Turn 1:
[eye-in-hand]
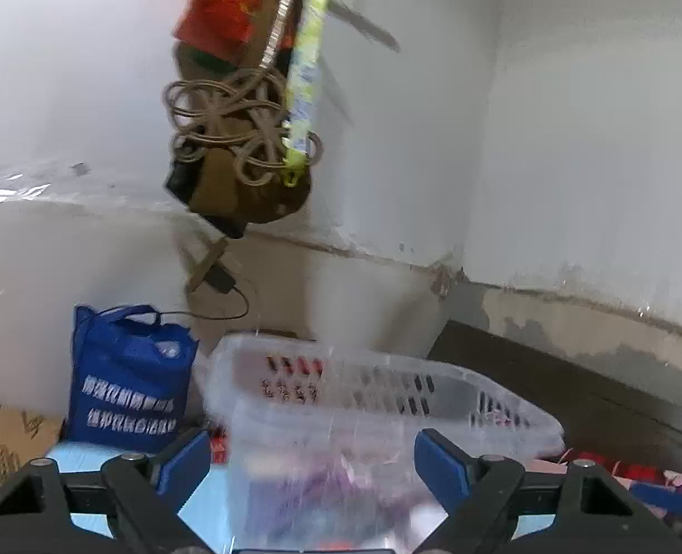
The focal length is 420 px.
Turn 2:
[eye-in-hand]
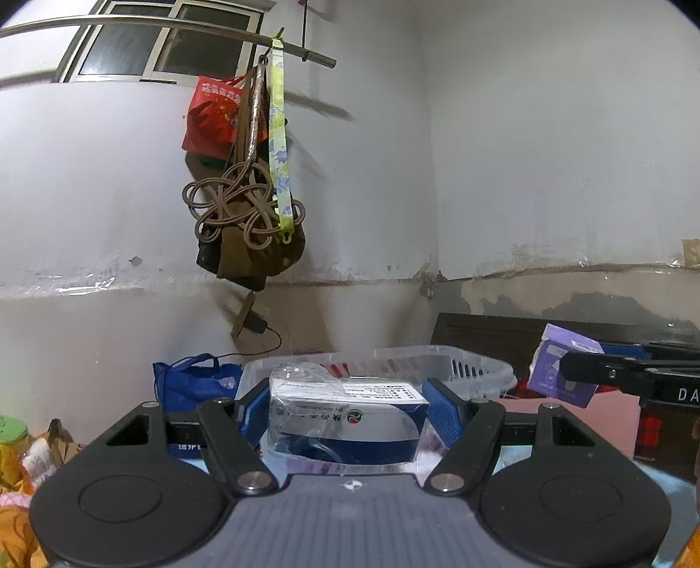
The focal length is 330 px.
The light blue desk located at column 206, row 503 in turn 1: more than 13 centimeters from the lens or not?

yes

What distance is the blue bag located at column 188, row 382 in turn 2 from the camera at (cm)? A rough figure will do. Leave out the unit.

75

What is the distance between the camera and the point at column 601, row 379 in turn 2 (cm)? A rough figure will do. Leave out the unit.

14

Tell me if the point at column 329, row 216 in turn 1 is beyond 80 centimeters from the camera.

yes

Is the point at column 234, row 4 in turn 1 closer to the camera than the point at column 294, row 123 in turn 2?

yes

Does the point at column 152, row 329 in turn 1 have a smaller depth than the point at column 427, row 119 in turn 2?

yes

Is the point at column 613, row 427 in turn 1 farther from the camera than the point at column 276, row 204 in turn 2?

yes

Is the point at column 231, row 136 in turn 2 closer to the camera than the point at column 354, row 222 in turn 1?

yes

